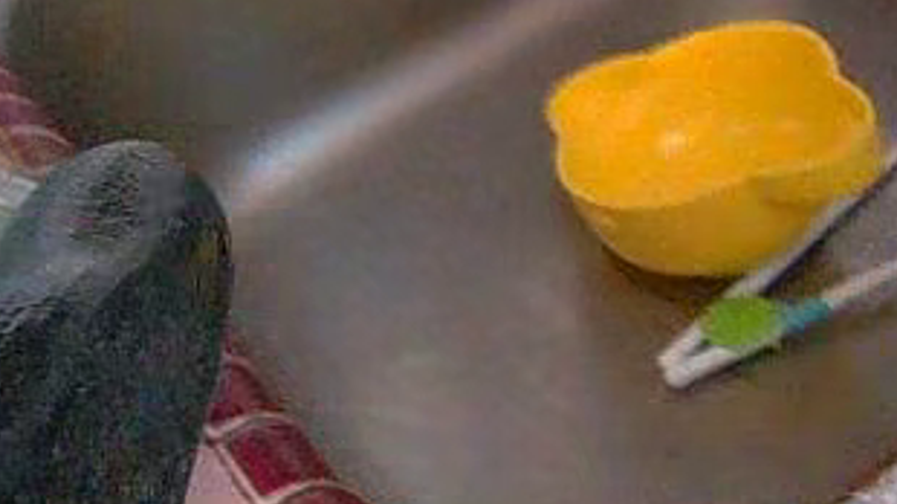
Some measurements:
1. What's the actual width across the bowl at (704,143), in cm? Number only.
11
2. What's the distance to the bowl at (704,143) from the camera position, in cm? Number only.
44
